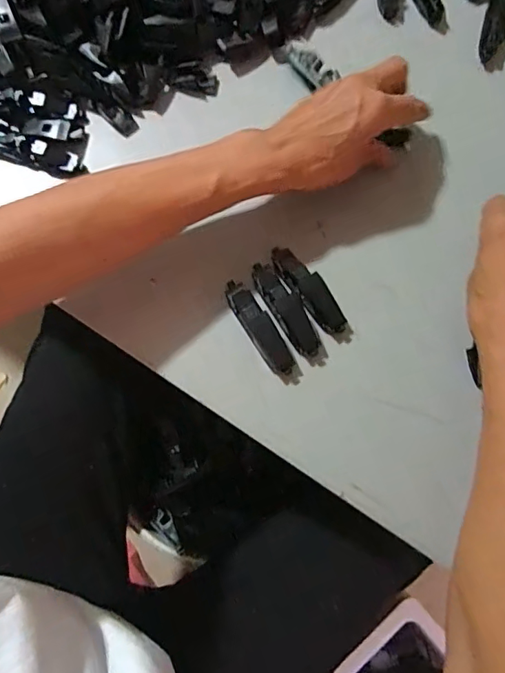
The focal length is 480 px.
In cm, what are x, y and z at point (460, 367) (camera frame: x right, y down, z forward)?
(15.5, 2.3, 35.2)

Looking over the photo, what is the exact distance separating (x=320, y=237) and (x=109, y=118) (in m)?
0.209

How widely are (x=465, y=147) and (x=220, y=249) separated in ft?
0.771

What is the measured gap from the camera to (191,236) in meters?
0.380

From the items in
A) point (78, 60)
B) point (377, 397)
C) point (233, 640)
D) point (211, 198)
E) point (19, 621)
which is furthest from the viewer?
point (233, 640)

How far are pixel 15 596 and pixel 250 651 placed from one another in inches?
11.91

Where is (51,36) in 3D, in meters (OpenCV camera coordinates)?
(-0.166, -0.248, 0.390)

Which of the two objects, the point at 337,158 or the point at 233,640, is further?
the point at 233,640

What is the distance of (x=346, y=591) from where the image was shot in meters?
0.493

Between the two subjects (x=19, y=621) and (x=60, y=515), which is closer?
(x=19, y=621)

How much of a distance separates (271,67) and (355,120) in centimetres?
14.3

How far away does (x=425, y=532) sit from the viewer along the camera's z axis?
0.327 metres

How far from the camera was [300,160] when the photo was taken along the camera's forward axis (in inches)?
13.07

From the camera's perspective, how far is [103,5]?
39.1 centimetres

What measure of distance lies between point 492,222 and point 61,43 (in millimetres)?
368

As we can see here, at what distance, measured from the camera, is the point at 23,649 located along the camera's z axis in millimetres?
243

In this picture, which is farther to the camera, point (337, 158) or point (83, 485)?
point (83, 485)

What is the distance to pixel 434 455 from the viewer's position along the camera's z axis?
341 millimetres

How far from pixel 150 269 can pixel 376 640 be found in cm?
56.3

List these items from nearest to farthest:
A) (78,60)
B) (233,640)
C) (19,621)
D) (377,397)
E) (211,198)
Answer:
(19,621) → (211,198) → (377,397) → (78,60) → (233,640)

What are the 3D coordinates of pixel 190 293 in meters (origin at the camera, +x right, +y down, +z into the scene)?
(-0.048, -0.034, 0.372)

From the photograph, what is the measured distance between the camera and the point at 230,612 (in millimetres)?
494

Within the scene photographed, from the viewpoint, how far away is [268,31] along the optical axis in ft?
1.365
